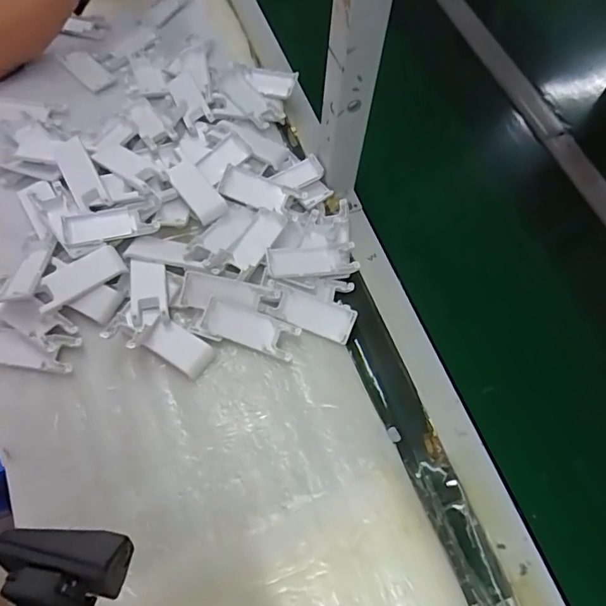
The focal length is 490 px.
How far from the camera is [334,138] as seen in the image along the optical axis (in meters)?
0.57

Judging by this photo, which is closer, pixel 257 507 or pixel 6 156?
pixel 257 507

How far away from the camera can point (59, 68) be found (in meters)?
0.71

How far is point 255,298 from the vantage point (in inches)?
21.55

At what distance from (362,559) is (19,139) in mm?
630

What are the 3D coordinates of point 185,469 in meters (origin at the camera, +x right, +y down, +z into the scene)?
(-0.115, 0.163, 0.482)

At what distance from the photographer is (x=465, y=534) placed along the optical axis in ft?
1.56

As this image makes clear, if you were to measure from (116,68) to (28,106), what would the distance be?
0.450 feet

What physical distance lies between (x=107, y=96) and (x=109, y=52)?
3.66 inches

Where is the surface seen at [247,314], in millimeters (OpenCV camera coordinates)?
(-62, 12, 547)

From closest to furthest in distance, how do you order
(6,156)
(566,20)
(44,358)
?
1. (44,358)
2. (6,156)
3. (566,20)

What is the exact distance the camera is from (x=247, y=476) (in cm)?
48.3

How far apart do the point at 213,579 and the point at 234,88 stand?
603 millimetres

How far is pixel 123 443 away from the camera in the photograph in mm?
486

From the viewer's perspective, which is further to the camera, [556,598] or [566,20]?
[566,20]

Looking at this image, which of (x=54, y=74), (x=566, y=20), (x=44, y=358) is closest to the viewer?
(x=44, y=358)

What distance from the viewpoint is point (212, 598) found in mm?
428

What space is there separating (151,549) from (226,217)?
36.2cm

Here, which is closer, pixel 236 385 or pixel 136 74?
pixel 236 385

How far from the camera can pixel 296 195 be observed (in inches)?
23.71

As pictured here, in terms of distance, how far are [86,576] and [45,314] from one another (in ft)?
1.11

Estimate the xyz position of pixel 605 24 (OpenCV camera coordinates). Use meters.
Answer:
(0.752, -0.690, 1.225)

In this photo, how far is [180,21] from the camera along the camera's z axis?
77.2 cm
